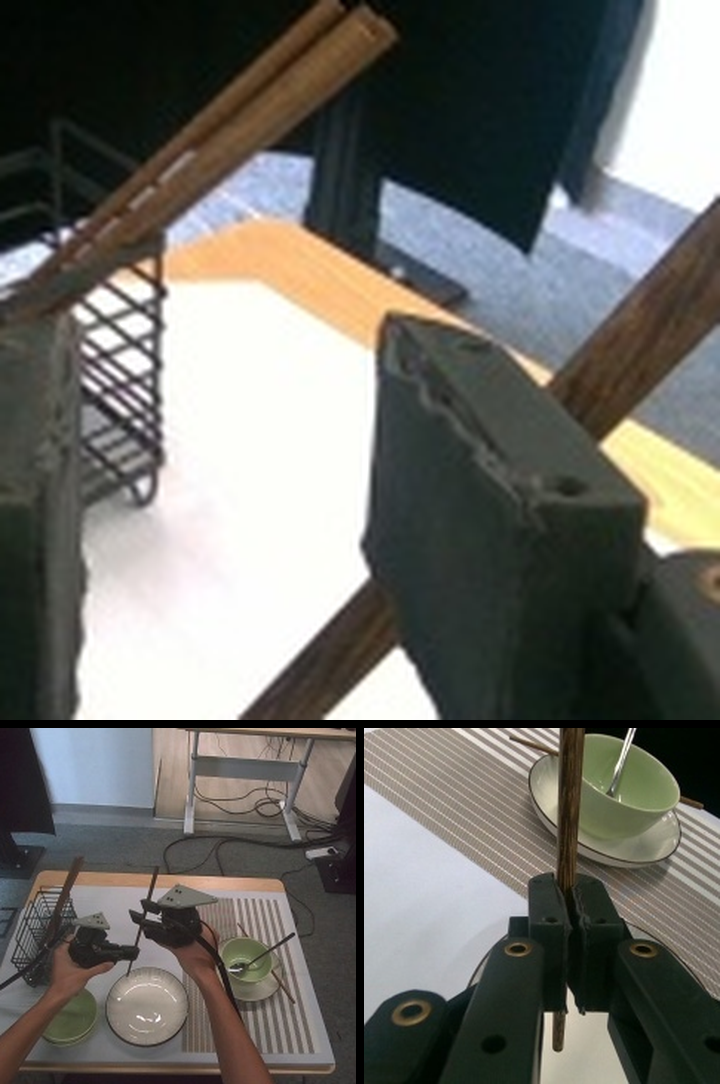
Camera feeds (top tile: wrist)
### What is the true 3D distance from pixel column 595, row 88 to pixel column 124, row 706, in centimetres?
176.5 centimetres

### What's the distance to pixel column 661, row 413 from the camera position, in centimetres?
163.3 centimetres

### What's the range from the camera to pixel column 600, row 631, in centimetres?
7.8 centimetres

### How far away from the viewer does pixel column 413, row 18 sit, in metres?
1.553 metres

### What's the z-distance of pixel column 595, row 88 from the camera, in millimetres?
1965 millimetres

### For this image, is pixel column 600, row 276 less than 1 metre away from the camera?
Nope

